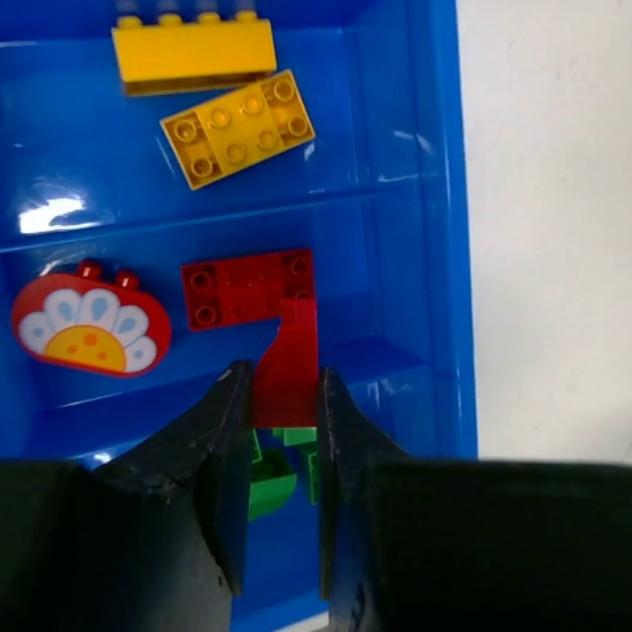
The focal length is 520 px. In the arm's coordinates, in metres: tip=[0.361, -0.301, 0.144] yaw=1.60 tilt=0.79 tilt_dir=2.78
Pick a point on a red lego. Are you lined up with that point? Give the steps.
Red lego: pixel (241, 290)
Going straight down, the gripper lands at: (217, 322)
Gap right in the picture ≈ 0.011 m
Gap up in the picture ≈ 0.015 m
Picture right, in the arm's axes = (cos(yaw), sin(yaw)) = (cos(1.60), sin(1.60)) = (-0.029, 1.000)
Picture up, in the arm's axes = (-sin(yaw), cos(yaw)) = (-1.000, -0.029)
Move = gap right × picture right + gap up × picture up = 0.011 × (-0.029, 1.000) + 0.015 × (-1.000, -0.029) = (-0.015, 0.011) m
New position = tip + move = (0.361, -0.301) + (-0.015, 0.011) = (0.346, -0.290) m
Length of the move = √((-0.015)² + 0.011²) = 0.019 m
Lined up (within 0.02 m)? 0.019 < 0.02, so yes
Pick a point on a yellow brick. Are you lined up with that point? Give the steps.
Yellow brick: pixel (246, 125)
Going straight down, the gripper lands at: (217, 322)
Gap right in the picture ≈ 0.014 m
Gap up in the picture ≈ 0.088 m
Picture right, in the arm's axes = (cos(yaw), sin(yaw)) = (cos(1.60), sin(1.60)) = (-0.029, 1.000)
Picture up, in the arm's axes = (-sin(yaw), cos(yaw)) = (-1.000, -0.029)
Move = gap right × picture right + gap up × picture up = 0.014 × (-0.029, 1.000) + 0.088 × (-1.000, -0.029) = (-0.088, 0.011) m
New position = tip + move = (0.361, -0.301) + (-0.088, 0.011) = (0.273, -0.290) m
Length of the move = √((-0.088)² + 0.011²) = 0.089 m
Lined up (within 0.02 m)? 0.089 ≥ 0.02, so no
